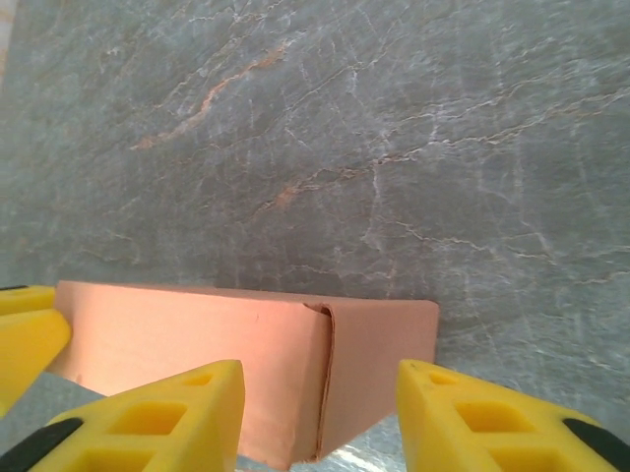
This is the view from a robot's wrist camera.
Prompt: How far away from the fingertips is the thin salmon-orange paper box at (320,358)?
Response: Roughly 0.9 cm.

